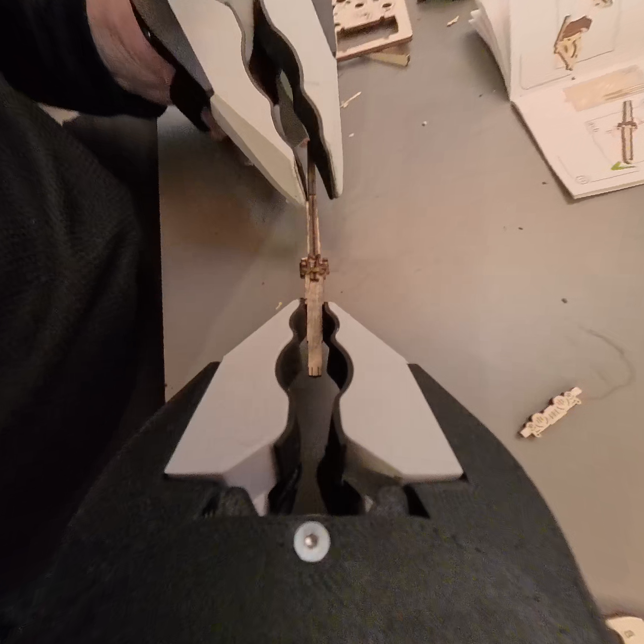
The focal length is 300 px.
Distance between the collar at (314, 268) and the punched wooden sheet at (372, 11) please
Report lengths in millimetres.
approximately 271 millimetres
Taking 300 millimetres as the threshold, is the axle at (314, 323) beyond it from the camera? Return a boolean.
false
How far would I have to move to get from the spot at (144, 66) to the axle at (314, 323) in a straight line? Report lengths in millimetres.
approximately 188 millimetres
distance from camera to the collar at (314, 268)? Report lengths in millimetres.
approximately 141 millimetres
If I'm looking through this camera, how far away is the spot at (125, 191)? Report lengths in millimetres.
approximately 217 millimetres
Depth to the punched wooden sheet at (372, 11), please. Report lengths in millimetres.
approximately 265 millimetres
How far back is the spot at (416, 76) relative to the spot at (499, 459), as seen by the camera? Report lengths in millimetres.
approximately 169 millimetres
